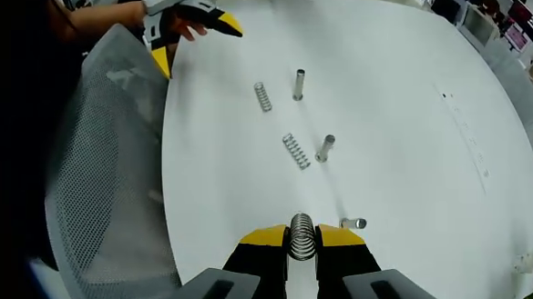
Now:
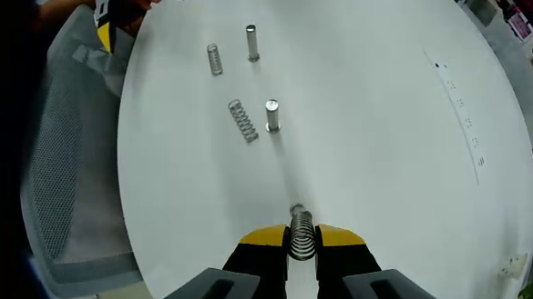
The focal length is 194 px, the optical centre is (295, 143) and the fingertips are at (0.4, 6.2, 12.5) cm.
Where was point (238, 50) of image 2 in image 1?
[281, 88]
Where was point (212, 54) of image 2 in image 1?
[259, 91]
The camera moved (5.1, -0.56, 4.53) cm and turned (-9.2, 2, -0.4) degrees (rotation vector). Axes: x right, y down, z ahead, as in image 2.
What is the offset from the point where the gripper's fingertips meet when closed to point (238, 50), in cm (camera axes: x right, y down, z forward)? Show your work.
Same point in image 1: (281, 88)
Lens distortion: too large to triangulate
Estimated depth ≈ 24.9 cm
Right of the camera ≈ -8.3 cm
Down from the camera ≈ -13.6 cm
Offset = (right, down, depth) - fingertips = (-8.3, -13.6, 24.9) - (0.4, 6.2, 12.5) = (-8.7, -19.8, 12.4) cm
Is that point where the fingertips would close? no
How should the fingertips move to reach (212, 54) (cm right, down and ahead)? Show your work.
Same point in image 1: (259, 91)
Lens distortion: too large to triangulate
Estimated depth ≈ 23.4 cm
Right of the camera ≈ -11.6 cm
Down from the camera ≈ -12.5 cm
Offset = (right, down, depth) - fingertips = (-11.6, -12.5, 23.4) - (0.4, 6.2, 12.5) = (-12.0, -18.7, 10.9) cm
Is that point where the fingertips would close? no
